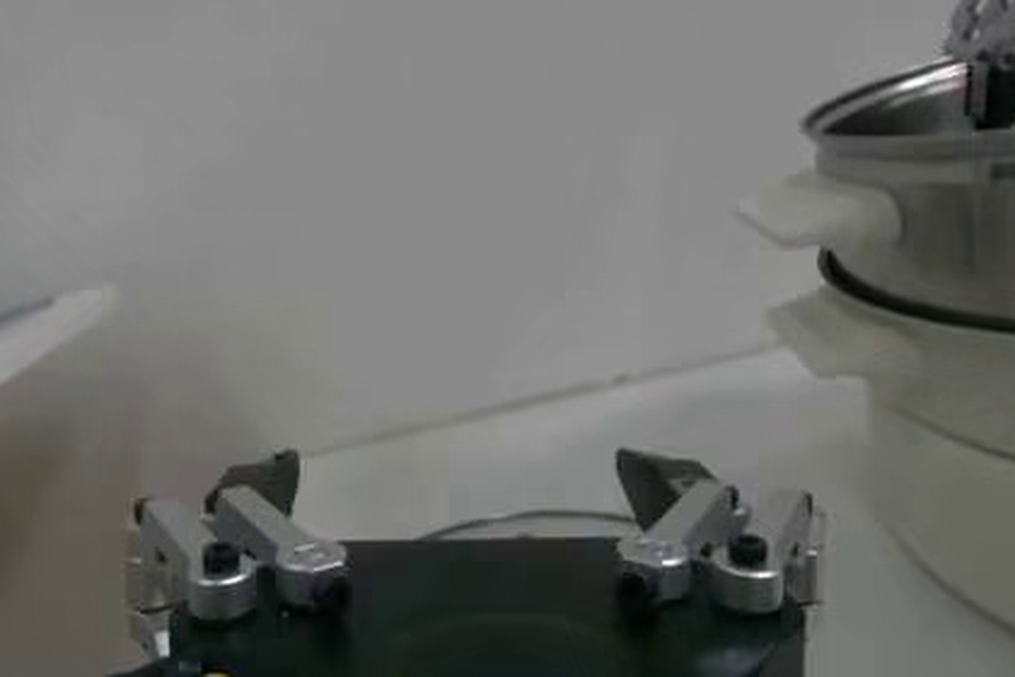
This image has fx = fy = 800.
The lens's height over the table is eleven inches.
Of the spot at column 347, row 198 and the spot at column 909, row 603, the spot at column 909, row 603 is lower.
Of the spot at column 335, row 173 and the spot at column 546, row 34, the spot at column 546, row 34 is higher.
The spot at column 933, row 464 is three inches above the table.
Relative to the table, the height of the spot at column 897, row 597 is zero inches.
